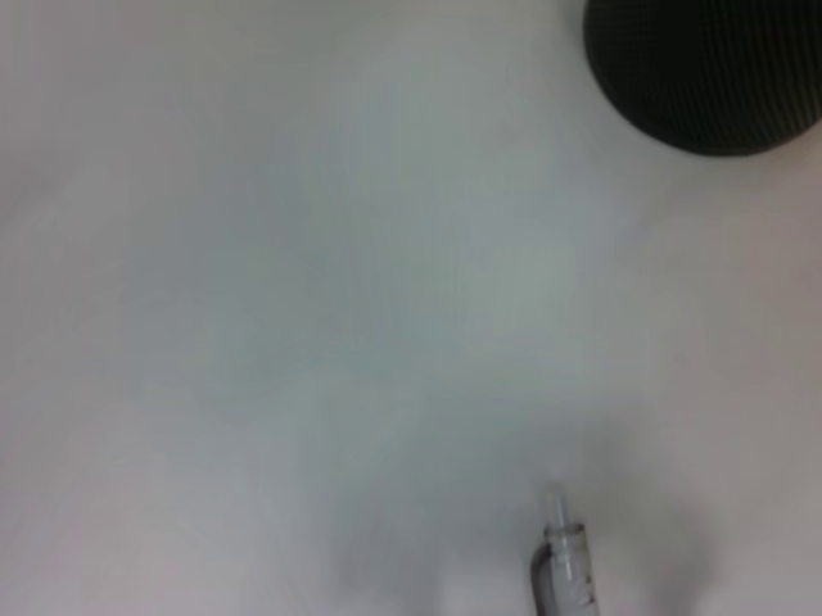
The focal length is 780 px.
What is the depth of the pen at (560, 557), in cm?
20.2
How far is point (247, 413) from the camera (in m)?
0.220
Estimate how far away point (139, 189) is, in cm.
23.3
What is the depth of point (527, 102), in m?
0.238
